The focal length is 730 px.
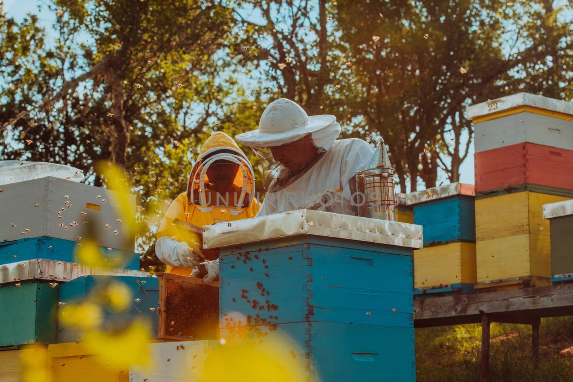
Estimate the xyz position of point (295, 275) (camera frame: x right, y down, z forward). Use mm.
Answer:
(29, 288, 2490)

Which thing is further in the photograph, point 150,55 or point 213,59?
point 213,59

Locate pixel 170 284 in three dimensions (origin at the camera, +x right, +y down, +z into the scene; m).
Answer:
(-0.48, 0.39, 3.04)

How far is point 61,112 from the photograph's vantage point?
13.2m

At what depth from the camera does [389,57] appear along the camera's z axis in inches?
516

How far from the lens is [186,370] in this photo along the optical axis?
2.65 metres

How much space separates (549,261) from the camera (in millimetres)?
5229

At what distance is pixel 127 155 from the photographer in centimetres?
1425

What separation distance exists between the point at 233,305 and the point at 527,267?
3.07m

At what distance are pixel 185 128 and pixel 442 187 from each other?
10362mm

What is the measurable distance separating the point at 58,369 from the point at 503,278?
3.16 metres

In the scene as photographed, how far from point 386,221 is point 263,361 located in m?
0.68

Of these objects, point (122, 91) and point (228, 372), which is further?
point (122, 91)

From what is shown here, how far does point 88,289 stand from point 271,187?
1.03 m

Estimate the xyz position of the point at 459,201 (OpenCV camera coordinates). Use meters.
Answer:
(1.33, 0.08, 5.59)

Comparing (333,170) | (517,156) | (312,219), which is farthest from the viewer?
(517,156)

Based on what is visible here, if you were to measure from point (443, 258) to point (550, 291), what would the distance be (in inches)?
41.4

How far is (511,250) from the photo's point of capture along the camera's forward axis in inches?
204

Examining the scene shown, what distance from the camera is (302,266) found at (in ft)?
8.12

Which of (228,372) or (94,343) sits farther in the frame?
(94,343)

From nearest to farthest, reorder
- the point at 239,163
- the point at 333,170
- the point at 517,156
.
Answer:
the point at 333,170
the point at 239,163
the point at 517,156

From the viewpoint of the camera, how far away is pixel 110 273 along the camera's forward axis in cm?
403

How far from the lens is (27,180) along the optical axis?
157 inches
